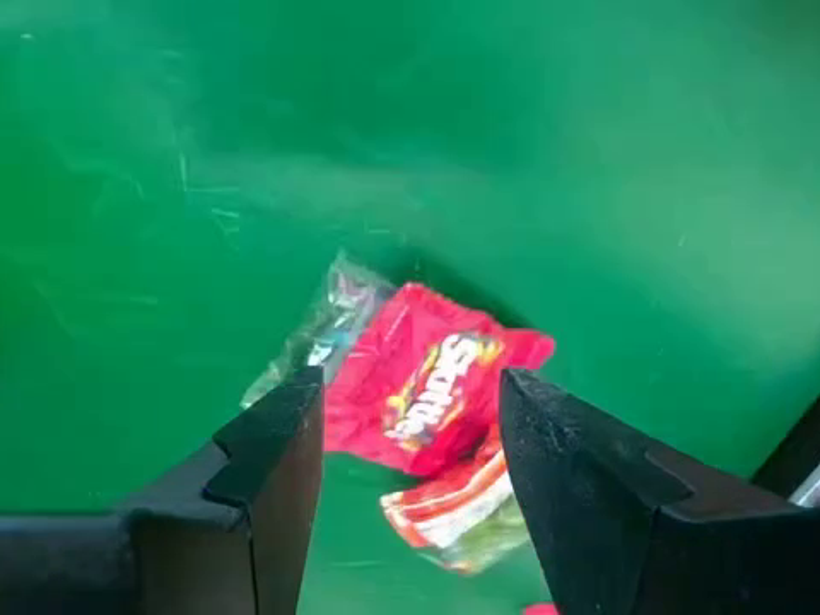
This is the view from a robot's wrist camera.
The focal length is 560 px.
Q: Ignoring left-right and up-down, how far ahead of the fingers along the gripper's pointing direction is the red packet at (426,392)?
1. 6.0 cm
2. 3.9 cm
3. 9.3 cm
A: 3
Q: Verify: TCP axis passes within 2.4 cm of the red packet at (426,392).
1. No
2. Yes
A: 1
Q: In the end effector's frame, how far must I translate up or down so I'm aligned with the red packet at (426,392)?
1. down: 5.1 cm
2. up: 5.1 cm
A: 1
